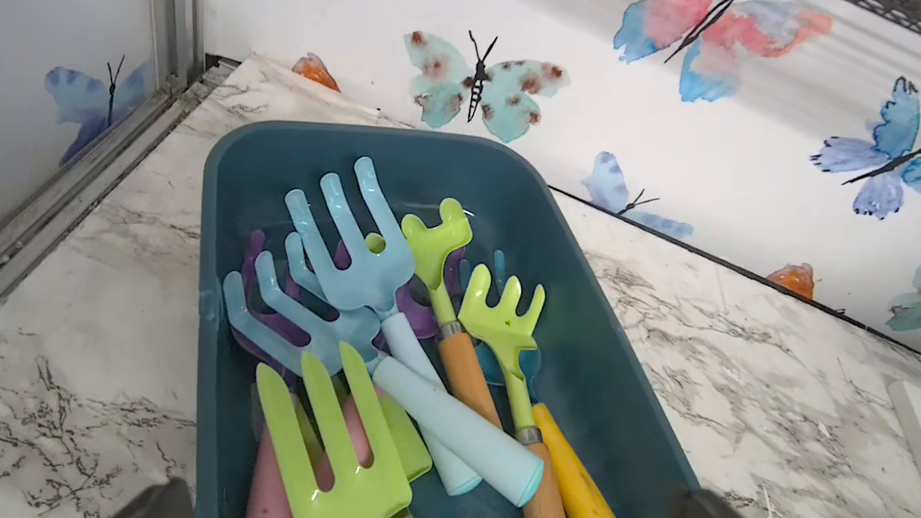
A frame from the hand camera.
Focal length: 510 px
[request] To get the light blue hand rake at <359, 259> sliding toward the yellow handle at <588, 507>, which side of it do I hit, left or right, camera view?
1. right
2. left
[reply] 2.
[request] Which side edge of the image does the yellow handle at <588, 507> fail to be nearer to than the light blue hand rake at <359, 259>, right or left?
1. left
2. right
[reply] 1.
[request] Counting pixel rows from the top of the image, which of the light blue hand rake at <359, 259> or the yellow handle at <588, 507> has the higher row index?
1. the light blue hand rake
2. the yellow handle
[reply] 2.
